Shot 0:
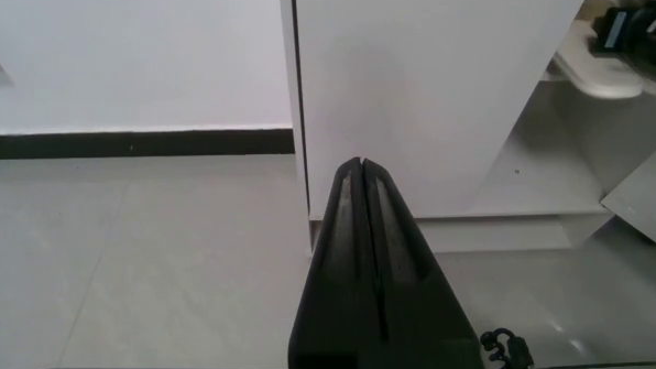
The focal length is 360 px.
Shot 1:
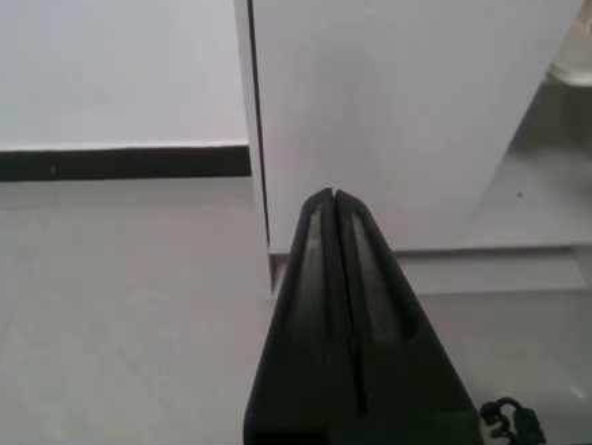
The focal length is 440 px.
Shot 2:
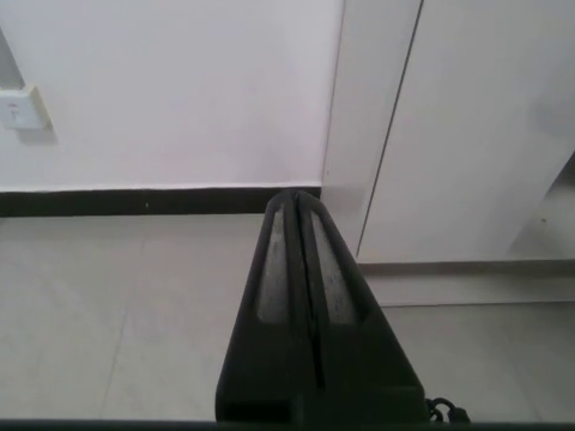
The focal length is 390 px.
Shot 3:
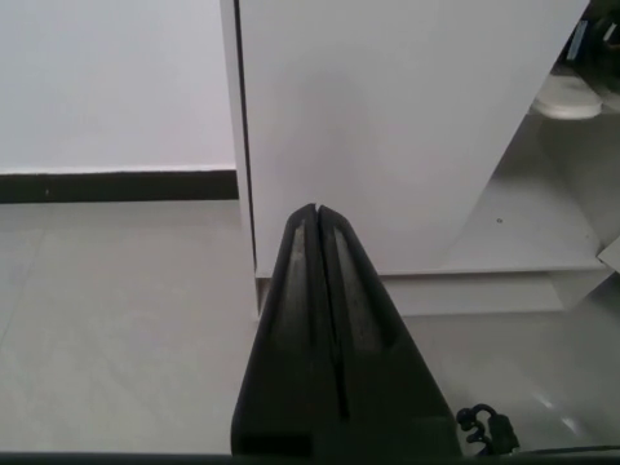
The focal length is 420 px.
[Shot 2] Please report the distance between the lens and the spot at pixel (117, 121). 29 inches
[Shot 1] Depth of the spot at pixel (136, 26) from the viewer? 25 inches
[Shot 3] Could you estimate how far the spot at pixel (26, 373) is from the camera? 24 inches
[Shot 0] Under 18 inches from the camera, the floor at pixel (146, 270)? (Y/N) N
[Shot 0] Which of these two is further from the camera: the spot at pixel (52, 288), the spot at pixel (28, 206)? The spot at pixel (28, 206)
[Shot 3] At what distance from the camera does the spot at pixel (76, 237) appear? 29 inches
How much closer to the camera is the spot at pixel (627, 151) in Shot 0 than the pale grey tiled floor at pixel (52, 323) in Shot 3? 4 inches
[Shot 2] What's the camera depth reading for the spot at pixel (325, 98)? 30 inches
